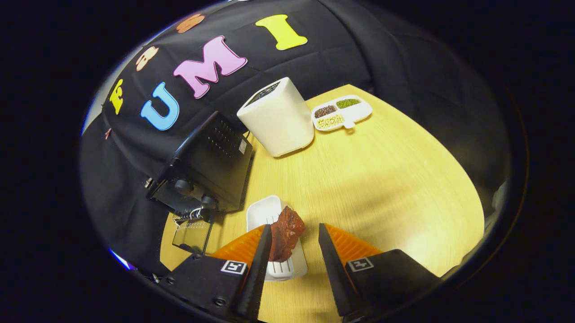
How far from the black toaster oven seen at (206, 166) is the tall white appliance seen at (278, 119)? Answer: 17.9 centimetres
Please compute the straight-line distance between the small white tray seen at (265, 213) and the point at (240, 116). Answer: 22.7 centimetres
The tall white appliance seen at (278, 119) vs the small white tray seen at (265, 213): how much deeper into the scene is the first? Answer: 4.3 centimetres
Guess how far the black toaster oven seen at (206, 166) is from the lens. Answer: 25.4 centimetres
